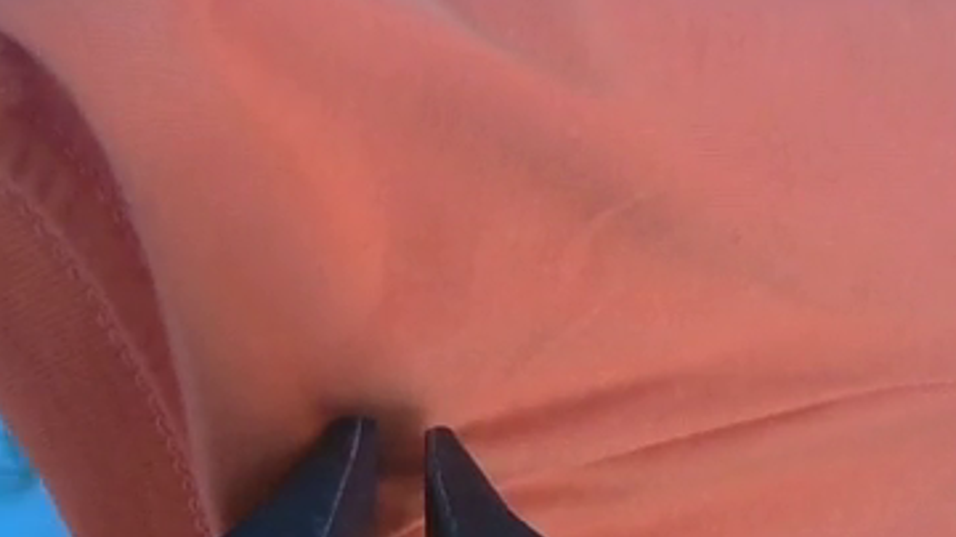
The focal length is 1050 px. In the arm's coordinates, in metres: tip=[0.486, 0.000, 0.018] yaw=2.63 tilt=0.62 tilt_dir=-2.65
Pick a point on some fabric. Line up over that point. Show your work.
Fabric: pixel (827, 296)
Where the gripper would land: (390, 442)
Gap right in the picture: about 0.073 m
Gap up in the picture: about 0.015 m
Picture right, in the arm's axes = (cos(yaw), sin(yaw)) = (cos(2.63), sin(2.63)) = (-0.872, 0.490)
Picture up, in the arm's axes = (-sin(yaw), cos(yaw)) = (-0.490, -0.872)
Move = gap right * picture right + gap up * picture up = 0.073 * (-0.872, 0.490) + 0.015 * (-0.490, -0.872) = (-0.071, 0.023) m
Goal = tip + move = (0.486, 0.000) + (-0.071, 0.023) = (0.415, 0.023) m
Length of the move = sqrt((-0.071)^2 + 0.023^2) = 0.075 m
Lined up before moving (within 0.02 m)? 0.075 >= 0.02, so no
